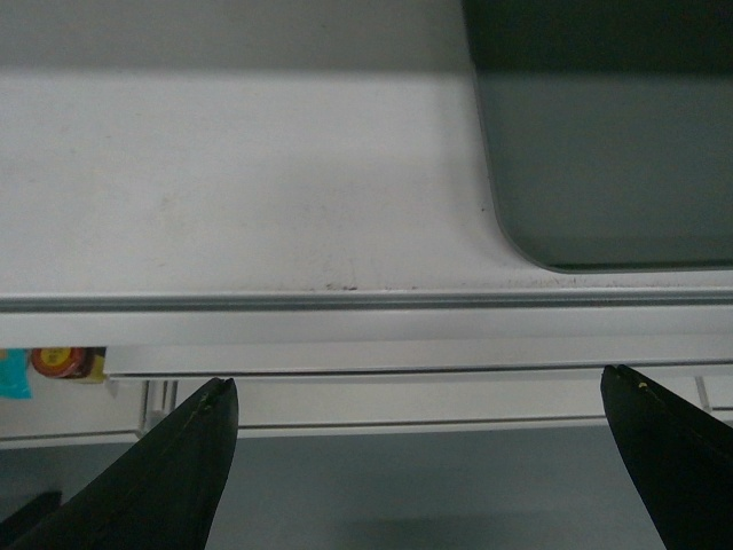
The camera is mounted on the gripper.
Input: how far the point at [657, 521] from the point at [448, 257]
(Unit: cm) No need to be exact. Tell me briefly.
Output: About 14 cm.
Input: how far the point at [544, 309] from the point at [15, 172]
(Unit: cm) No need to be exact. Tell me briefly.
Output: About 26 cm.
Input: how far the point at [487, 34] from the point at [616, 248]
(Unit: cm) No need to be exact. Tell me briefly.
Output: About 13 cm.
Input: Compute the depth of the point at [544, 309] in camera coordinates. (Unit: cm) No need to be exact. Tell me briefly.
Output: 21 cm or so.
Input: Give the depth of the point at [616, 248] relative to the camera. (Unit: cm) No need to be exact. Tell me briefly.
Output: 21 cm, roughly.
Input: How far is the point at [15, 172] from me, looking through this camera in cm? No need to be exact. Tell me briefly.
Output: About 22 cm.
